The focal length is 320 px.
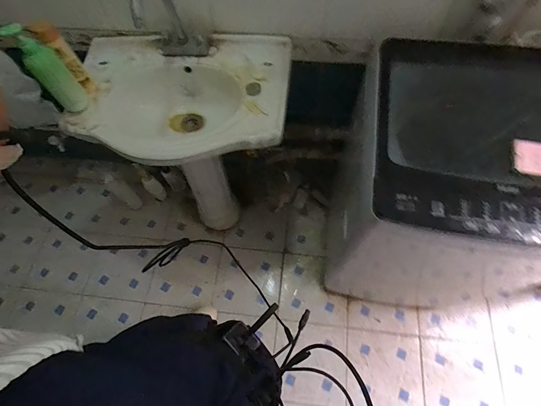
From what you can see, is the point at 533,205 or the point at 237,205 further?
the point at 237,205

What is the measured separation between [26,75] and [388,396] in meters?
1.71

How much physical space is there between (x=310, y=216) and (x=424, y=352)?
2.399 ft

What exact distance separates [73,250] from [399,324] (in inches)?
61.18

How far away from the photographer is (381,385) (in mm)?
1254

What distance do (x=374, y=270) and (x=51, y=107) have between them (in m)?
1.36

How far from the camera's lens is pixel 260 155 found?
4.543 feet

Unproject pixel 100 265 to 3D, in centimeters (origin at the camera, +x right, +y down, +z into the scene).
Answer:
(-80.8, 29.8, 151.4)

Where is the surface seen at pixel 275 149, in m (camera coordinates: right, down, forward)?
(0.021, -0.229, 1.368)

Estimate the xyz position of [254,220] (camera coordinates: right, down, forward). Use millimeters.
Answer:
(-78, 84, 1541)

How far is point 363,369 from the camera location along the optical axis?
4.147 ft

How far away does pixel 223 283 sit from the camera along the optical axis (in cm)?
143.6

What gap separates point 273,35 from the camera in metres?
0.91

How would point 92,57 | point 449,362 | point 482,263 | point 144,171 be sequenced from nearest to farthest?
point 92,57
point 482,263
point 449,362
point 144,171

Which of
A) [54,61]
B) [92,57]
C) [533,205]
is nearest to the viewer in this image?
[533,205]

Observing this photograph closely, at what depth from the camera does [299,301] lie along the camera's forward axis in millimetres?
1404

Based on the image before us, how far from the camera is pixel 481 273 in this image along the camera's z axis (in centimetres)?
112.0

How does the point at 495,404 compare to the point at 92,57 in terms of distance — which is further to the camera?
the point at 495,404

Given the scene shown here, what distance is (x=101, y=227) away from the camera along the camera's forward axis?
1.60 m

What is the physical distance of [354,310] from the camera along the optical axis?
4.453 feet

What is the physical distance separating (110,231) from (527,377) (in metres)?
1.96

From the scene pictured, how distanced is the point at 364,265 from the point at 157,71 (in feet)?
3.32

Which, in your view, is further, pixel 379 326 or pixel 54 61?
pixel 379 326
